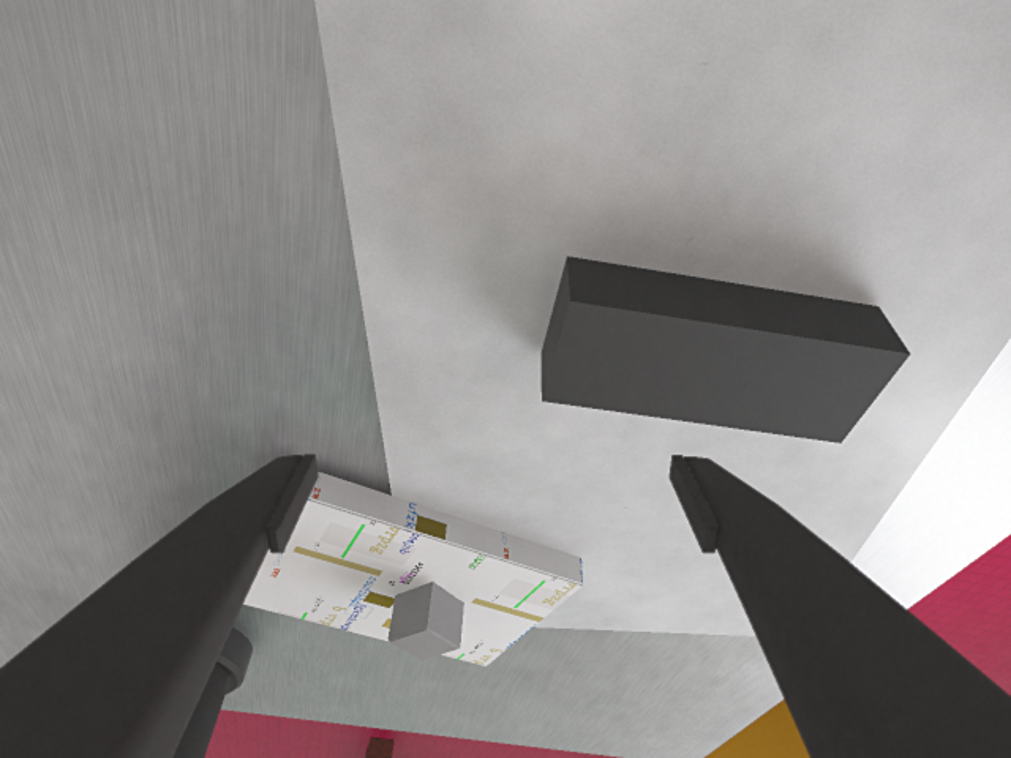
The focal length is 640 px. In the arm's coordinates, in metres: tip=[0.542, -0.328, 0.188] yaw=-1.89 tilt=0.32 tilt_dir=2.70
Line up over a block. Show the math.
Block: at (714, 351)
Spot straight below the gripper: (511, 160)
Offset right in the picture: about 0.073 m
Offset up in the picture: about -0.054 m
Picture right, in the arm's axes = (cos(yaw), sin(yaw)) = (cos(-1.89), sin(-1.89)) = (-0.314, -0.949)
Picture up, in the arm's axes = (-sin(yaw), cos(yaw)) = (0.949, -0.314)
Move = offset right * picture right + offset up * picture up = 0.073 * (-0.314, -0.949) + (-0.054) * (0.949, -0.314) = (-0.074, -0.052) m
Goal = tip + move = (0.542, -0.328) + (-0.074, -0.052) = (0.468, -0.380) m
Distance to move = sqrt((-0.074)^2 + (-0.052)^2) = 0.090 m
Lined up before the move (within 0.02 m)? 0.090 >= 0.02, so no
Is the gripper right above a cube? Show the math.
Cube: at (427, 621)
Spot straight below the gripper: (511, 160)
Offset right in the picture: about -0.037 m
Offset up in the picture: about -0.229 m
Picture right, in the arm's axes = (cos(yaw), sin(yaw)) = (cos(-1.89), sin(-1.89)) = (-0.314, -0.949)
Picture up, in the arm's axes = (-sin(yaw), cos(yaw)) = (0.949, -0.314)
Move = offset right * picture right + offset up * picture up = -0.037 * (-0.314, -0.949) + (-0.229) * (0.949, -0.314) = (-0.206, 0.107) m
Goal = tip + move = (0.542, -0.328) + (-0.206, 0.107) = (0.336, -0.221) m
Distance to move = sqrt((-0.206)^2 + 0.107^2) = 0.232 m
Lined up (within 0.02 m)? 0.232 >= 0.02, so no
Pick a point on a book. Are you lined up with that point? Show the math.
Book: at (403, 553)
Spot straight below the gripper: (511, 160)
Offset right in the picture: about -0.050 m
Offset up in the picture: about -0.204 m
Picture right, in the arm's axes = (cos(yaw), sin(yaw)) = (cos(-1.89), sin(-1.89)) = (-0.314, -0.949)
Picture up, in the arm's axes = (-sin(yaw), cos(yaw)) = (0.949, -0.314)
Move = offset right * picture right + offset up * picture up = -0.050 * (-0.314, -0.949) + (-0.204) * (0.949, -0.314) = (-0.178, 0.112) m
Goal = tip + move = (0.542, -0.328) + (-0.178, 0.112) = (0.364, -0.216) m
Distance to move = sqrt((-0.178)^2 + 0.112^2) = 0.210 m
Lined up (within 0.02 m)? 0.210 >= 0.02, so no
